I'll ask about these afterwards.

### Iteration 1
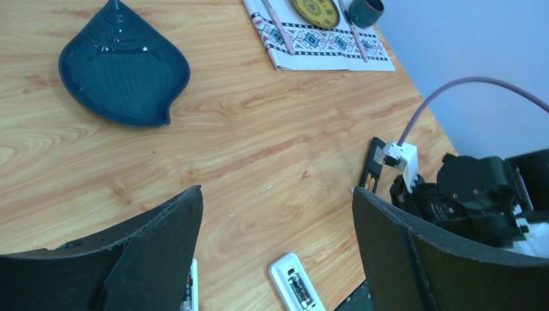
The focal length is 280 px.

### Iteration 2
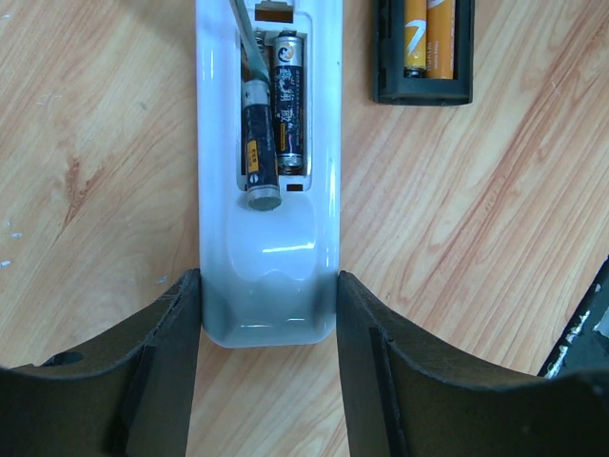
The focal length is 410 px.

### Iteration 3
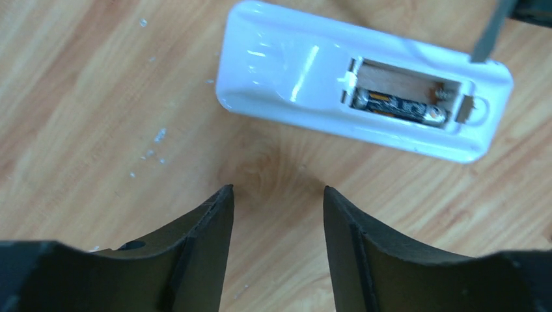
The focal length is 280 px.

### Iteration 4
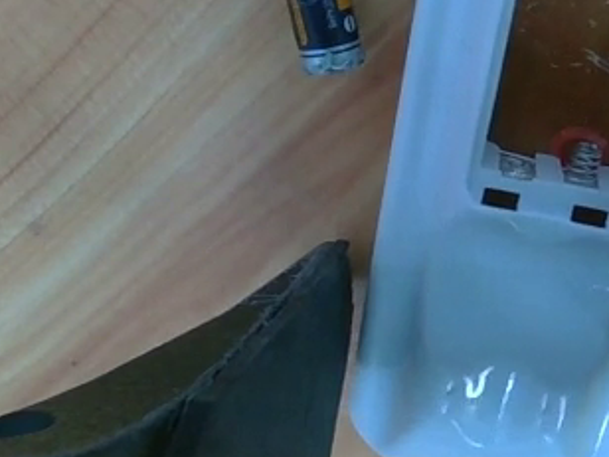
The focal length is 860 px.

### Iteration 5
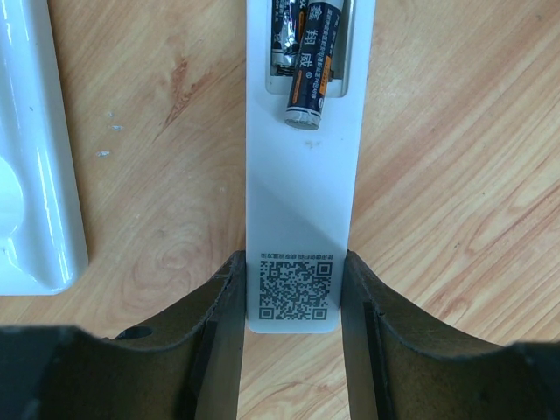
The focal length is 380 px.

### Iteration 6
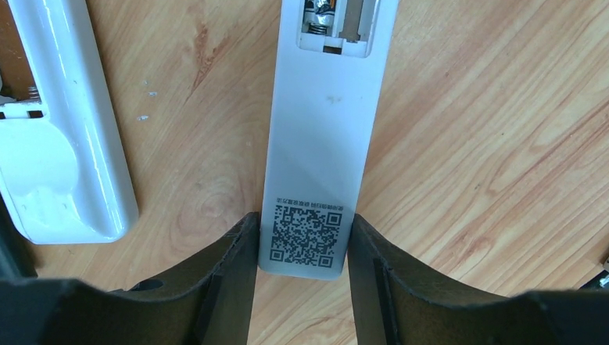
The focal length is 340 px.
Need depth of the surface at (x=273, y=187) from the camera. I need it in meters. 0.12 m
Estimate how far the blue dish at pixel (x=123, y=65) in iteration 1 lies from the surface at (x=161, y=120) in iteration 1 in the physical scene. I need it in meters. 0.11 m
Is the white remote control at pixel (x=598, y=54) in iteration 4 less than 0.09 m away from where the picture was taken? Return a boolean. False
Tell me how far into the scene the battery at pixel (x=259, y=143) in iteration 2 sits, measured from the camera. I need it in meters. 0.13 m
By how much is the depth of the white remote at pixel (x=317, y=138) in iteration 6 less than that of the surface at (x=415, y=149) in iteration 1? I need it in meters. 0.31 m
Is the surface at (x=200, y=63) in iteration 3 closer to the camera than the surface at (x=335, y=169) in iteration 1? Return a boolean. True
